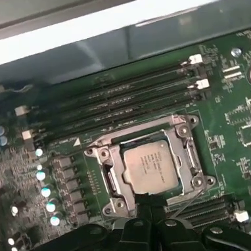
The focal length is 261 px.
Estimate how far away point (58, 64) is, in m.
0.168
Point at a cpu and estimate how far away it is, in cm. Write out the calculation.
Position in the image: (149, 165)
Opposite edges: (123, 176), (173, 162)
Span in the image = √((173 − 123)² + (176 − 162)²) = 52 px
Physical span ≈ 4.5 cm
Distance from the camera = focal length × physical span ÷ span in the image = 261 × 4.5 ÷ 52 = 22.6 cm
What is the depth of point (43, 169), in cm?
22.6
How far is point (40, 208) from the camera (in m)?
0.231
